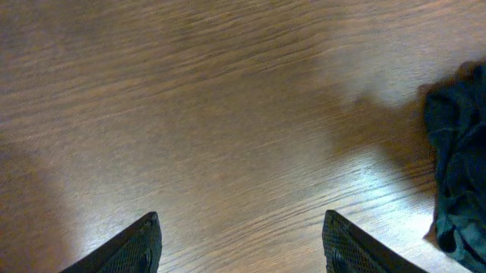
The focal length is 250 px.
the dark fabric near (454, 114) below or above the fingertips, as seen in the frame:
above
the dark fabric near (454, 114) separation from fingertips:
0.24 metres
